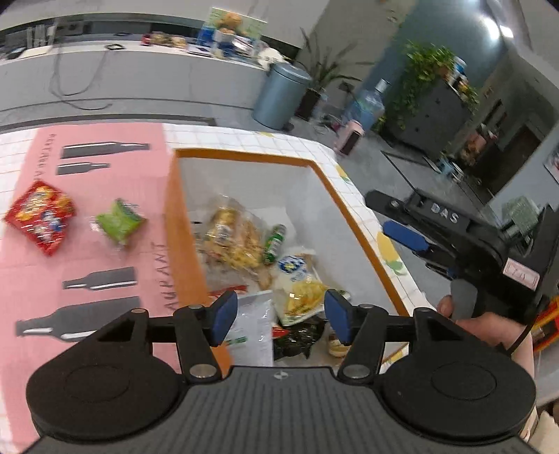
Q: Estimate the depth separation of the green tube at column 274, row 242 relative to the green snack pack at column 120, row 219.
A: 8.6 centimetres
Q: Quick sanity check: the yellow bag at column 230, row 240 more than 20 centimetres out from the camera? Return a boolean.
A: true
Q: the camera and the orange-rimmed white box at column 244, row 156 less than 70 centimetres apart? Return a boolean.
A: true
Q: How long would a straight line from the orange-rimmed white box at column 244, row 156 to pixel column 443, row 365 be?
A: 31.6 centimetres
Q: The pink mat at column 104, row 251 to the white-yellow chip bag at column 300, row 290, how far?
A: 24.8 centimetres
